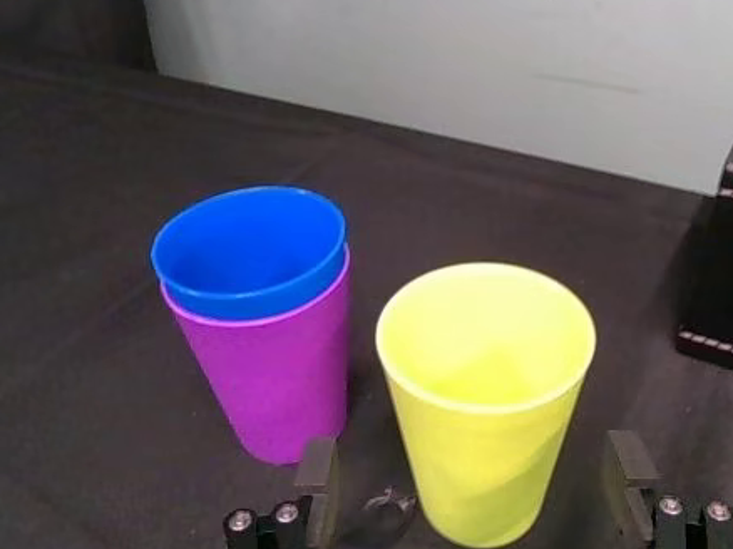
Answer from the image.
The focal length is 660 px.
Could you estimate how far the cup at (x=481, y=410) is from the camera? 17.0 cm
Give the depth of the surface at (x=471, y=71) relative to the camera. 72.7 cm
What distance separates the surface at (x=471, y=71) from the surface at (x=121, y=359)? 54.1 cm
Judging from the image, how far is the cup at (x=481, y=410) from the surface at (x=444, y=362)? 6.1 cm
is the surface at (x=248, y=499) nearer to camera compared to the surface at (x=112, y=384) yes
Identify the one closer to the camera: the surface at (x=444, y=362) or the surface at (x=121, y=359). the surface at (x=444, y=362)
